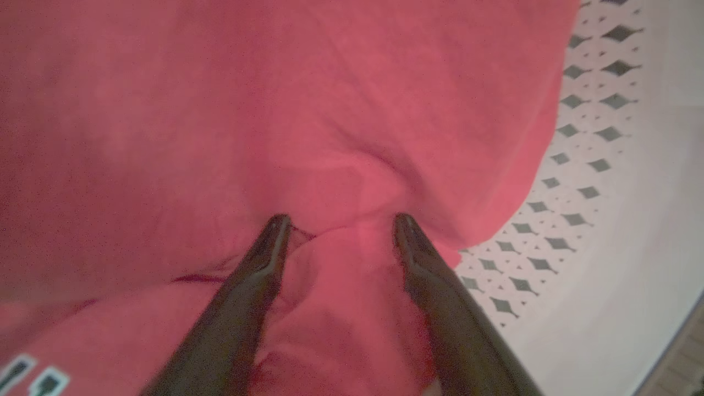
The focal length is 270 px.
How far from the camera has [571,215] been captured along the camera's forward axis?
110 mm

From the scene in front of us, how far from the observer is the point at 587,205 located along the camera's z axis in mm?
108

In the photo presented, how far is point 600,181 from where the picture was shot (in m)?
0.107

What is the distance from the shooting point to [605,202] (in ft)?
0.347

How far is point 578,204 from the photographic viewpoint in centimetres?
11.0

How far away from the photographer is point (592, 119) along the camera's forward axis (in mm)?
103

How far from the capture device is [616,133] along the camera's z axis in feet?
0.327

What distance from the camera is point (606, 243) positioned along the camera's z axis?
0.103 meters
